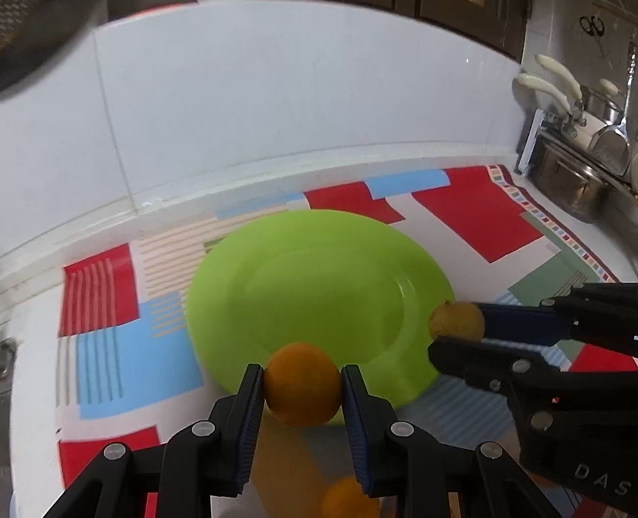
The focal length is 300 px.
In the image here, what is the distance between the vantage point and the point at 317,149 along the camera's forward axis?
1.132ft

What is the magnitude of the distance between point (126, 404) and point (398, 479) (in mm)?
196

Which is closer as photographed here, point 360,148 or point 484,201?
point 360,148

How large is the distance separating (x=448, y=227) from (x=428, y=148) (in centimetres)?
14.9

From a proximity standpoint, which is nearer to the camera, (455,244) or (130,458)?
(130,458)

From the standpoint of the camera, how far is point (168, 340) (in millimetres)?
210

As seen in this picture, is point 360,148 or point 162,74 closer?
point 162,74

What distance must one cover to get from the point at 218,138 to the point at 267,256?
0.13 meters

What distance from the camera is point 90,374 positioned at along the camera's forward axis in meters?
0.17

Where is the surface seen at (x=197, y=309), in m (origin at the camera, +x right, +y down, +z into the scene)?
(-0.092, 0.037, 0.213)

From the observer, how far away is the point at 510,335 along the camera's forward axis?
0.12m

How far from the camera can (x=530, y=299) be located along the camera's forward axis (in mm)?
266

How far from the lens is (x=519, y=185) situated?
49.4cm

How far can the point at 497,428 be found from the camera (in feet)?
0.55

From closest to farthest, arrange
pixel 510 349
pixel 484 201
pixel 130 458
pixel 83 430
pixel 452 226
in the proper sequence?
pixel 130 458
pixel 510 349
pixel 83 430
pixel 452 226
pixel 484 201

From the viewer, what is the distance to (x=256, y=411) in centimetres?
8.9

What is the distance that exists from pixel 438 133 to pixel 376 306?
1.072 ft

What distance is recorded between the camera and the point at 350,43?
0.27m

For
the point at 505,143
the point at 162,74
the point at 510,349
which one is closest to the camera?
the point at 510,349

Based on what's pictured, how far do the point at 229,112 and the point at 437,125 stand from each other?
0.31m

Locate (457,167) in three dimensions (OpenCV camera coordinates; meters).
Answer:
(0.232, -0.158, 0.454)

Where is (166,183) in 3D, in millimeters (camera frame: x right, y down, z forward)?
(-156, -83, 280)

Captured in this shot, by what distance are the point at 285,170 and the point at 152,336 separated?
228 mm
